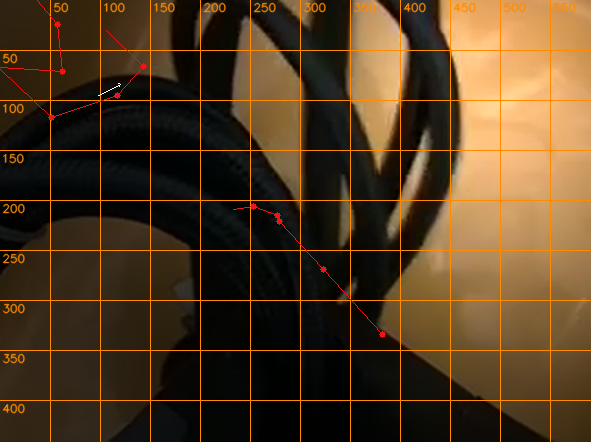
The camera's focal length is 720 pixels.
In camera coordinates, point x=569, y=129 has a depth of 16 cm.
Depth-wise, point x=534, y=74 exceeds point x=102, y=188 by 6 cm.
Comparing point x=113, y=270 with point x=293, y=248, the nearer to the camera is point x=293, y=248.
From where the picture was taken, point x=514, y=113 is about 16 cm away.
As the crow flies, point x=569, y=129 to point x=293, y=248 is 8 cm.
